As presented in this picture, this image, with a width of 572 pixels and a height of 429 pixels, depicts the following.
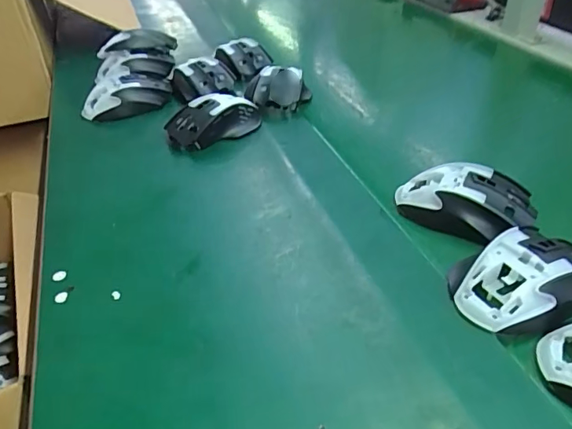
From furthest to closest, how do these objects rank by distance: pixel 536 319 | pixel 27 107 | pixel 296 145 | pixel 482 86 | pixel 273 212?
1. pixel 482 86
2. pixel 27 107
3. pixel 296 145
4. pixel 273 212
5. pixel 536 319

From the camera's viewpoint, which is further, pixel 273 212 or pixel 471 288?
pixel 273 212

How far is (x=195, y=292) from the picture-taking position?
377 mm

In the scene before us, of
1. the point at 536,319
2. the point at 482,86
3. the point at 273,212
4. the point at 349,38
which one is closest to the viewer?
the point at 536,319

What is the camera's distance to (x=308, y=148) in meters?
0.519

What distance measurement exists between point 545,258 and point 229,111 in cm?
34.8

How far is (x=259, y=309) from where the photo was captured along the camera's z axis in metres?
0.355

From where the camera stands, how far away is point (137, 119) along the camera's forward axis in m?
0.583

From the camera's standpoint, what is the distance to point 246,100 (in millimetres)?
553

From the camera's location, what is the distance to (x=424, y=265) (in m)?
0.377

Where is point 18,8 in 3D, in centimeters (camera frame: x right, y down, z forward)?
(-39.3, -30.3, 70.2)

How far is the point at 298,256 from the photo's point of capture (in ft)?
1.301

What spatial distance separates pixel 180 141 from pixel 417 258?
294mm

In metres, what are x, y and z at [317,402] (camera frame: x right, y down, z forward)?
(0.019, 0.116, 0.295)

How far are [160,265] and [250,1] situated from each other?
37.31 inches

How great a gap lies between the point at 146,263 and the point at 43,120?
0.510 m

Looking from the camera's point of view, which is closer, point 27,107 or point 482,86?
point 27,107

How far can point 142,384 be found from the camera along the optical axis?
0.315 metres

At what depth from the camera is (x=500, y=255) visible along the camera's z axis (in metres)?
0.337

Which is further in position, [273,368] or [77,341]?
[77,341]

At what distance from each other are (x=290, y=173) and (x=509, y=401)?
0.915ft

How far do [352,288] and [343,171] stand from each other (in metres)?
0.155

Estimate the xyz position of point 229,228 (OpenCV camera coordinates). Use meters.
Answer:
(-0.050, 0.012, 0.426)
